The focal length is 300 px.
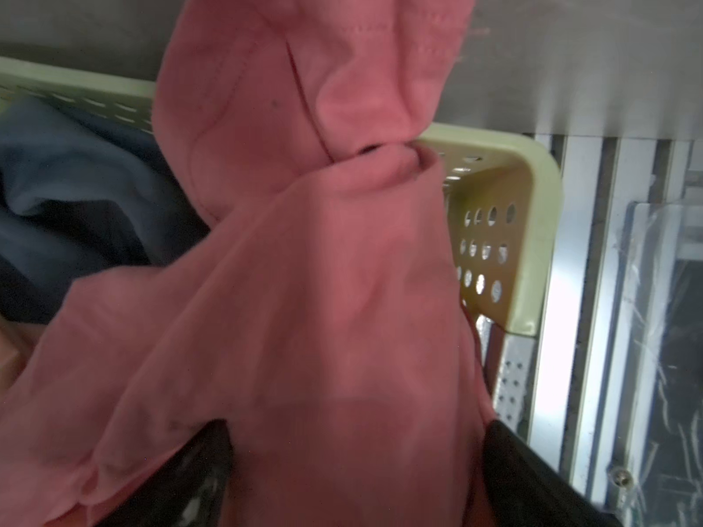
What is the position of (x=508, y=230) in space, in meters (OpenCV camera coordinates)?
(0.062, -0.012, 0.116)

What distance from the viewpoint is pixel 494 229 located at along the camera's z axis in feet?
0.41

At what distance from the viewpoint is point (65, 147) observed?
122 mm

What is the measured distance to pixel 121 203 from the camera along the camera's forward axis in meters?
0.13

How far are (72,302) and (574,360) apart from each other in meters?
0.26

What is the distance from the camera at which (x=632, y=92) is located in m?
0.12

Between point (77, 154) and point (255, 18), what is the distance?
0.324ft

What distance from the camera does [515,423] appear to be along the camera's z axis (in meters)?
0.11

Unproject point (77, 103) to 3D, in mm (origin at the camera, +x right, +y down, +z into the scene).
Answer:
(-117, -64, 128)

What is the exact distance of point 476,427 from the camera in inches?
3.28

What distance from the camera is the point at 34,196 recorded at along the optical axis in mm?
121

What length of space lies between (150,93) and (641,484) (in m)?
0.34

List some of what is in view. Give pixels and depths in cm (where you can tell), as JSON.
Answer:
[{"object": "coral-red t-shirt", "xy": [319, 273]}, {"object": "pale green basket", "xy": [528, 229], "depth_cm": 10.4}]

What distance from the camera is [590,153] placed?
0.576 ft

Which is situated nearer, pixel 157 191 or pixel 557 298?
pixel 157 191

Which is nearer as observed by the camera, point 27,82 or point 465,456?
point 465,456

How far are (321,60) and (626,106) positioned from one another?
15.0 cm

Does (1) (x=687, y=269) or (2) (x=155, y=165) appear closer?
(2) (x=155, y=165)
